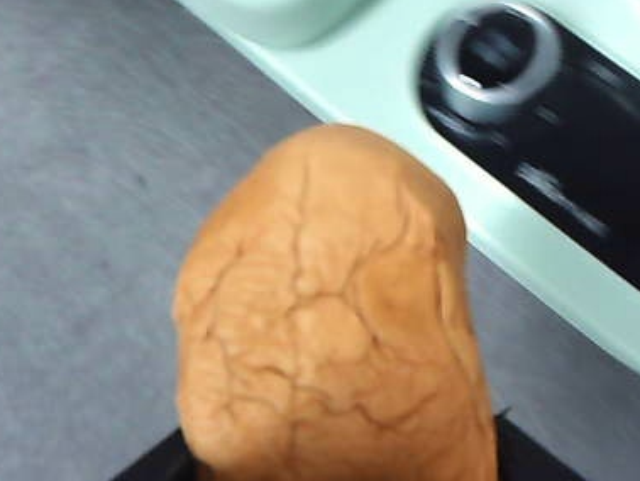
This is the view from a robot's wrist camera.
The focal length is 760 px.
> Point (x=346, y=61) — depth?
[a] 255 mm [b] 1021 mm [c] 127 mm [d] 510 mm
[a] 255 mm
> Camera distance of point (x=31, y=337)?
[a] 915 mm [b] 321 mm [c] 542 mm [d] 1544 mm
[b] 321 mm
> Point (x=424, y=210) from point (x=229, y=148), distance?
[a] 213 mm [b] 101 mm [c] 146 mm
[a] 213 mm
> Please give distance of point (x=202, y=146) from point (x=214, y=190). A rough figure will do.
20 mm
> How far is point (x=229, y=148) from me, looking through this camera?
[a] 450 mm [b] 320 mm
[b] 320 mm
